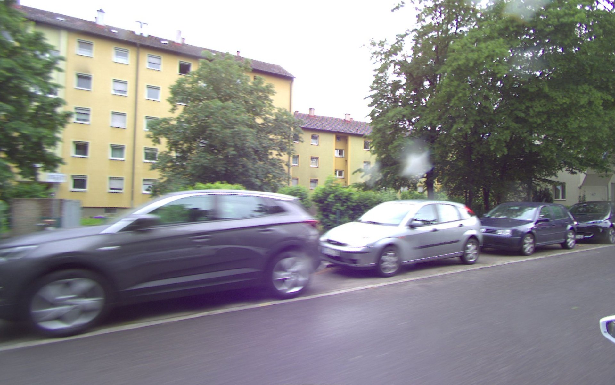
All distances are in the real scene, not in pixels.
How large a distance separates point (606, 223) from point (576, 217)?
1105 mm

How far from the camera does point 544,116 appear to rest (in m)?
14.5

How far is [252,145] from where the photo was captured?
19.1 m

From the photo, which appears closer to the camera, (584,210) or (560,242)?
(560,242)

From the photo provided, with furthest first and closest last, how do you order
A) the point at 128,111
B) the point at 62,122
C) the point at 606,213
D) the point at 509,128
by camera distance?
the point at 128,111
the point at 509,128
the point at 62,122
the point at 606,213

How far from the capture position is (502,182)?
1942 centimetres

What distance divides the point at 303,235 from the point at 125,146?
28.5m

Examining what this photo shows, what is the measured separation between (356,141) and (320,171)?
6.69 m

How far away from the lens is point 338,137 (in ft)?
141

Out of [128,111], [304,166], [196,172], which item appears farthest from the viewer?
[304,166]

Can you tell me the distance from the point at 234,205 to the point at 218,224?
5.14 feet

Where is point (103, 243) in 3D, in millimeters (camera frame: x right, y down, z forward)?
(-2321, 524, 3550)

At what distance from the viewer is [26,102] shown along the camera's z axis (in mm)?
14085

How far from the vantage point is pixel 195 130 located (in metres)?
19.6

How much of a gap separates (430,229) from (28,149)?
16.8 m

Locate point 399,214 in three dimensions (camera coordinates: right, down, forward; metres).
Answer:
(2.27, 0.48, 7.98)

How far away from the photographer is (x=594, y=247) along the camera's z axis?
943 centimetres

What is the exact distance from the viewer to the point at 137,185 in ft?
92.7

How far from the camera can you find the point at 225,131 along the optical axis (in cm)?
1665

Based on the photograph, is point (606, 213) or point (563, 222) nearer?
point (563, 222)

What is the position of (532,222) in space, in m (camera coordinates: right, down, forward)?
(6.42, 0.76, 9.11)

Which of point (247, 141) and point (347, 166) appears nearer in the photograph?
point (247, 141)

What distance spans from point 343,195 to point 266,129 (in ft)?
34.3
